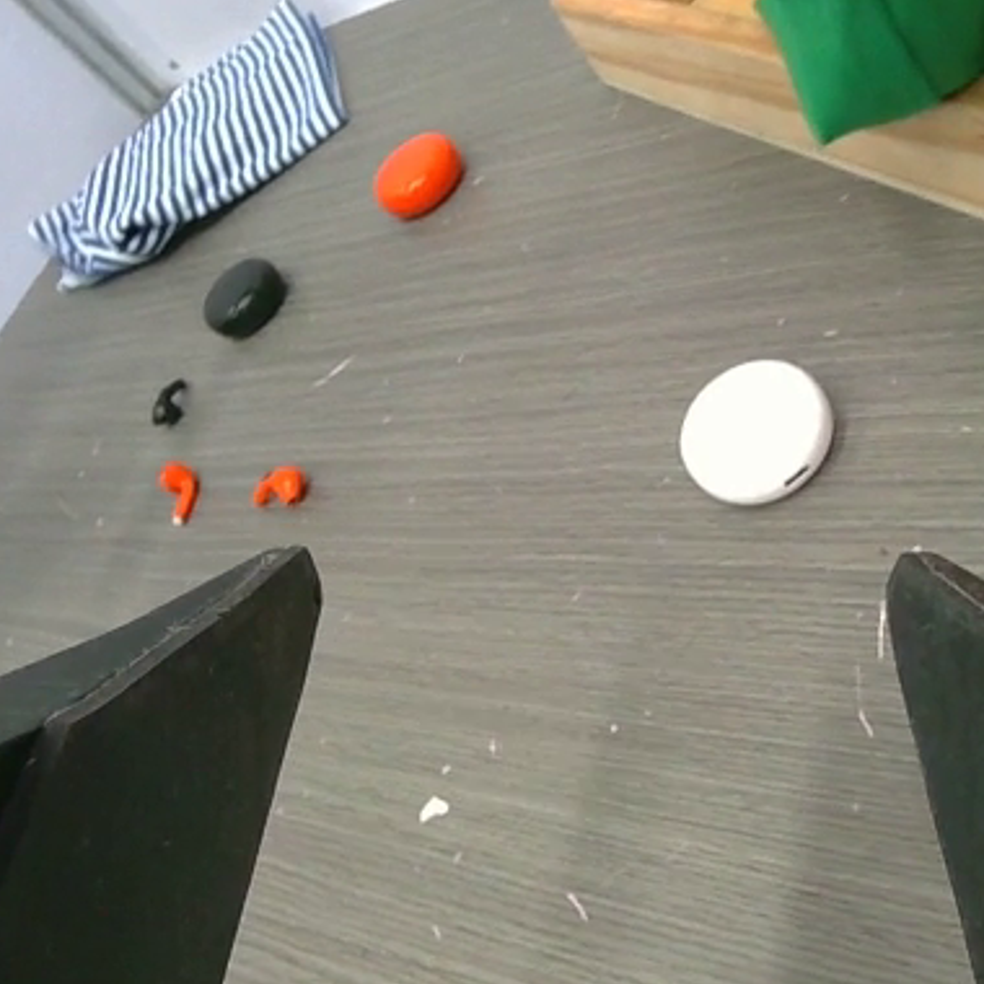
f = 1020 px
Estimate the camera's range to the orange earbud at (179, 480). Use centimetres.

Roughly 49.5 centimetres.

I'm aiming for the white puck at (757, 438): left or right from here?

Right.

How much lateral travel brings the tool tip in line with the orange earbud at (179, 480) in centimetres?

Left: 20.9 centimetres.

how far is the white puck at (757, 438) in front of gripper along the direction its pointing
Use centimetres.

Roughly 12.4 centimetres.

